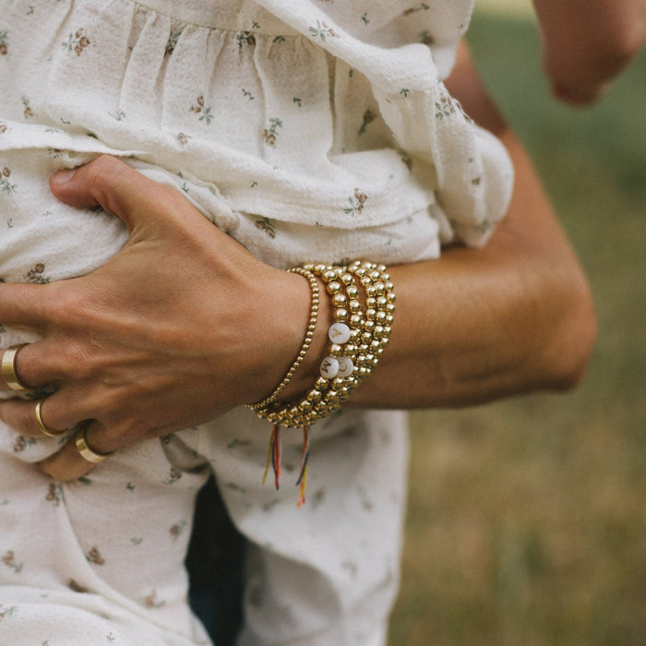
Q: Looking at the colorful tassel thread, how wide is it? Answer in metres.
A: 0.019 m.
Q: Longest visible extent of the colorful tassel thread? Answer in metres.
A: 0.036 m.
